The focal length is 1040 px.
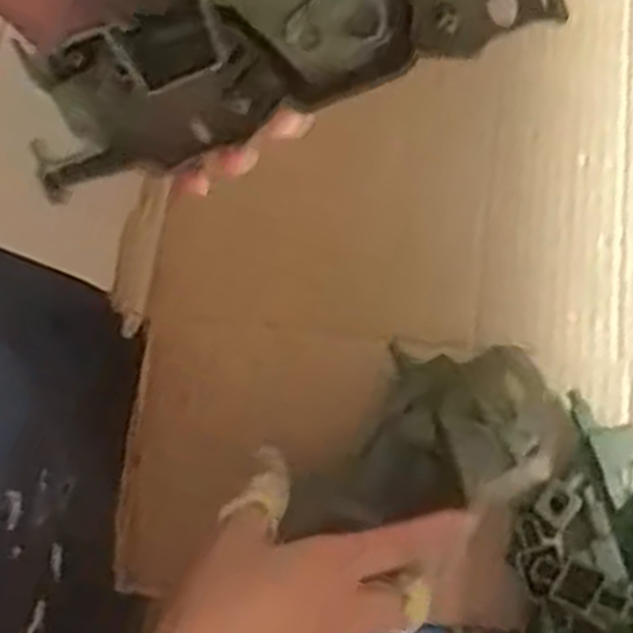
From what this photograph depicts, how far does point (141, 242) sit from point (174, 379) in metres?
0.08

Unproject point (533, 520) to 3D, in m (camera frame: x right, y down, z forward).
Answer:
(0.103, 0.096, 0.492)

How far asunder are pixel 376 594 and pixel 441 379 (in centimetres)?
10.5

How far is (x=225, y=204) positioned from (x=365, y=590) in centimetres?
23.1

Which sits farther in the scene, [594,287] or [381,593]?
[594,287]

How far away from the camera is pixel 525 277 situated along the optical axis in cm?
55.1

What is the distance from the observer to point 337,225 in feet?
1.89

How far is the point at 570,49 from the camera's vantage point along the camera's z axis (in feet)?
1.95

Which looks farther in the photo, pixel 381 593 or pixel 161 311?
pixel 161 311

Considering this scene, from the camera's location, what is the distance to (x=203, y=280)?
0.57 metres

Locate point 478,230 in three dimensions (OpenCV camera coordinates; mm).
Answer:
(89, -47, 562)

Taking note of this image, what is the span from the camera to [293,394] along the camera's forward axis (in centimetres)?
54.1

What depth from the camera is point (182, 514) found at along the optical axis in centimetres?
52.1

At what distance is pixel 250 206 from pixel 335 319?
3.26 inches

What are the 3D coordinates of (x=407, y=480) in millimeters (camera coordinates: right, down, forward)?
(43, 76, 495)

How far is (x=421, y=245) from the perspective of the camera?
22.26 inches

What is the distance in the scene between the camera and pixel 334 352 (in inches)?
21.67

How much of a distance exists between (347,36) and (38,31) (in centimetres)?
12.0

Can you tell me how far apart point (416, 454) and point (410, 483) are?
1.5 cm

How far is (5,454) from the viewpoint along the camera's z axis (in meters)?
0.36
